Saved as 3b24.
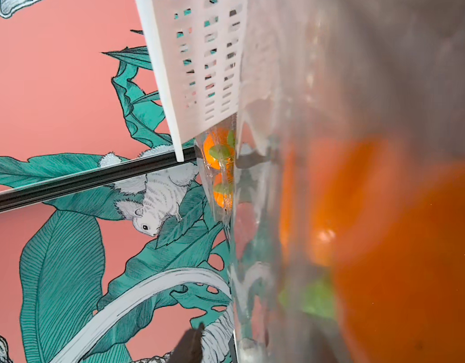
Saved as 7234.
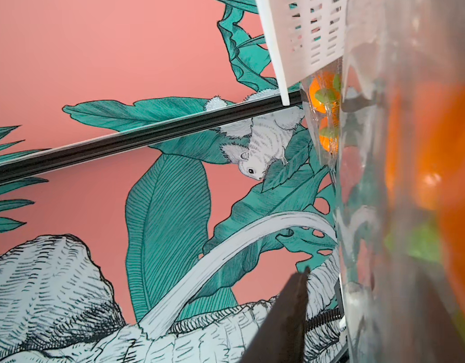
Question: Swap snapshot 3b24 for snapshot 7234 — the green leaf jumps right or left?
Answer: Right

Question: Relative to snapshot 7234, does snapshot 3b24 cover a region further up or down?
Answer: Up

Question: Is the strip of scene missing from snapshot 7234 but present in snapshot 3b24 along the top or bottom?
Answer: Top

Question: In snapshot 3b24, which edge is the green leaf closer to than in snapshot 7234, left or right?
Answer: Left

